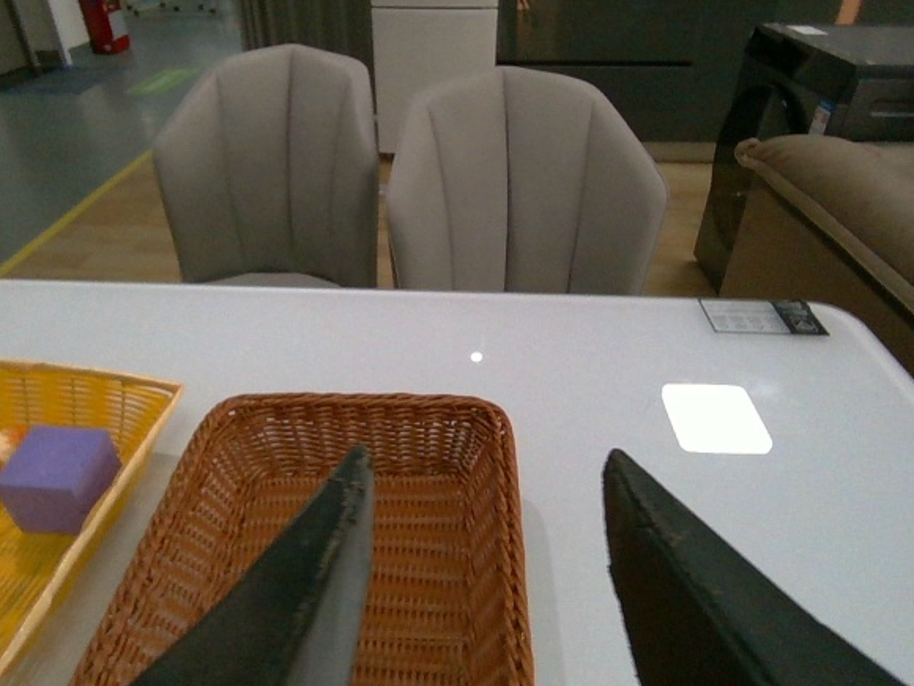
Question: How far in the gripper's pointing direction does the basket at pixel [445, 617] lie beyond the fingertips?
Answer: 19.3 cm

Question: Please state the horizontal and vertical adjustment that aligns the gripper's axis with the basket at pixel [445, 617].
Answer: 0.3 cm to the left, 31.4 cm down

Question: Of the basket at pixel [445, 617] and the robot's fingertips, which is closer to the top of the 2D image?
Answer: the robot's fingertips

